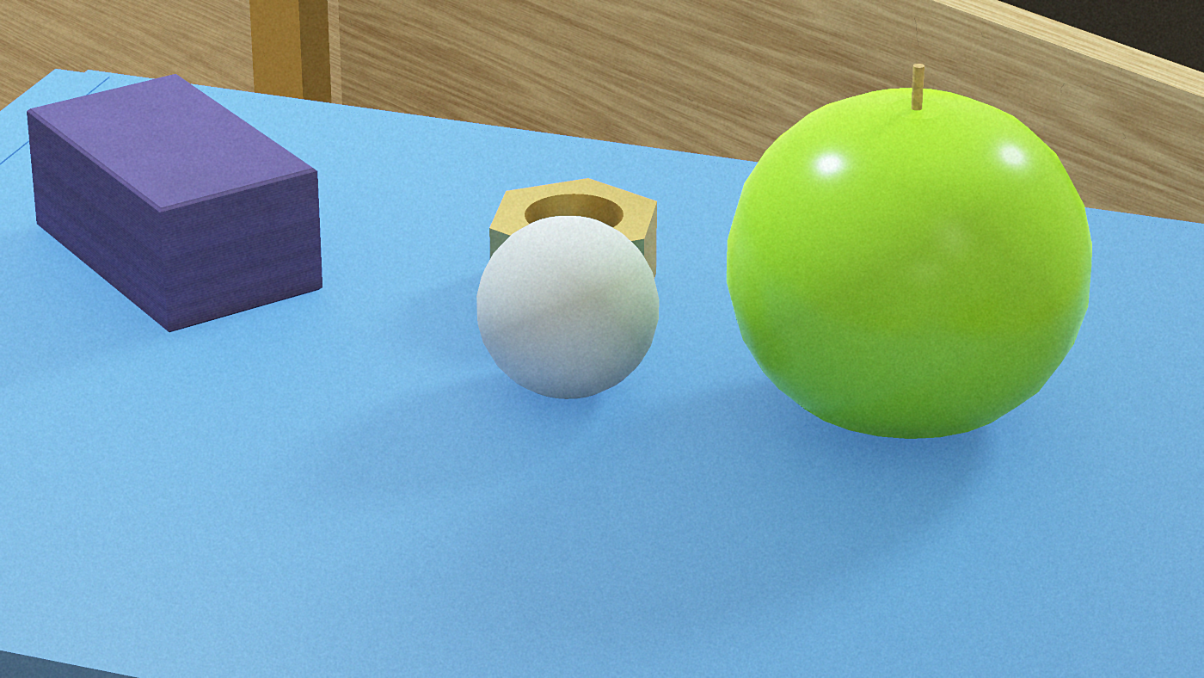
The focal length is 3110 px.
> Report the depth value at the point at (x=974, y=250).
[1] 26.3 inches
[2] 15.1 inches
1
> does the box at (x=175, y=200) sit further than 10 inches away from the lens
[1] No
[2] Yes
2
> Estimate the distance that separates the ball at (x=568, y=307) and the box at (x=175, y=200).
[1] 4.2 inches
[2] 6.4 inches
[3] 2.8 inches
1
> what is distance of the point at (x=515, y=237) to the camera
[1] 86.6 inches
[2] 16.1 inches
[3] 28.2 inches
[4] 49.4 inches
3
